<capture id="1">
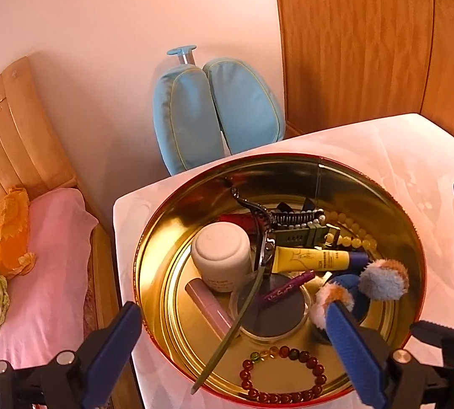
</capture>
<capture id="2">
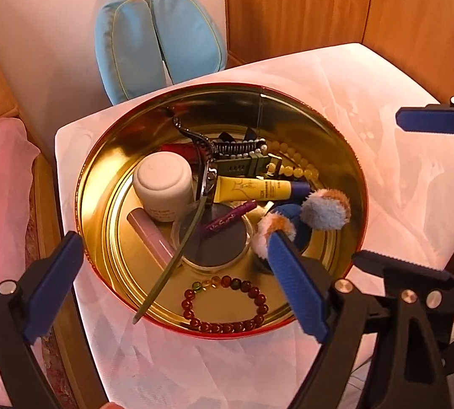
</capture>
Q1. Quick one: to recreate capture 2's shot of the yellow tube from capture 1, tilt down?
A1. yes

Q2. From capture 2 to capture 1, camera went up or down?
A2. up

